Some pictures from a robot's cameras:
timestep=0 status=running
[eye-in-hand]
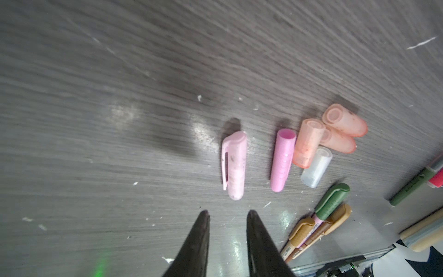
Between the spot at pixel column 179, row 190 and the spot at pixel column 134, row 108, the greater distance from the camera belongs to the spot at pixel column 179, row 190.
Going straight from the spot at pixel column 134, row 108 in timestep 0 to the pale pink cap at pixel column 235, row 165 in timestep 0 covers 6.9 centimetres.
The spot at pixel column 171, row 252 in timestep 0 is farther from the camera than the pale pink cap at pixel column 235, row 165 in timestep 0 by 6.3 centimetres.
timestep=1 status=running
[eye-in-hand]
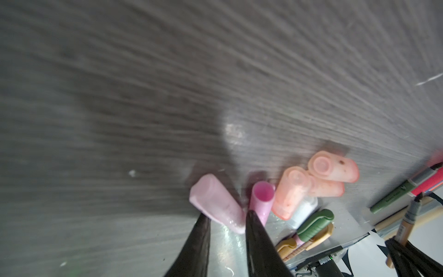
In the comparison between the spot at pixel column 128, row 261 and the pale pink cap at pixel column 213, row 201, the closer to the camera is the pale pink cap at pixel column 213, row 201.
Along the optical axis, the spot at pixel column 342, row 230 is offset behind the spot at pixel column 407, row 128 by 21.6 centimetres.
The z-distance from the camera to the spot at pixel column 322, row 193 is 10.4 centimetres.
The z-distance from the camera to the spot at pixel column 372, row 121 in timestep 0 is 14.3 centimetres.
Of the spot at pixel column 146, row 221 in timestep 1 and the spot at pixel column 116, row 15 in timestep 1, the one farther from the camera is the spot at pixel column 146, row 221 in timestep 1.
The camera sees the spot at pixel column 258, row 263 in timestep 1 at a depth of 6.3 centimetres.
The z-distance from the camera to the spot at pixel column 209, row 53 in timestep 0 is 7.8 centimetres.
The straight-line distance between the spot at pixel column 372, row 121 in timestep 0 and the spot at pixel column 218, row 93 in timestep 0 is 14.9 centimetres.
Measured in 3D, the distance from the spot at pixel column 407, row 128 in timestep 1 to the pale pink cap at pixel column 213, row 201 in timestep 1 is 15.5 centimetres.
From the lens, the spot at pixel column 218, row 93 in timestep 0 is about 9.0 centimetres away.
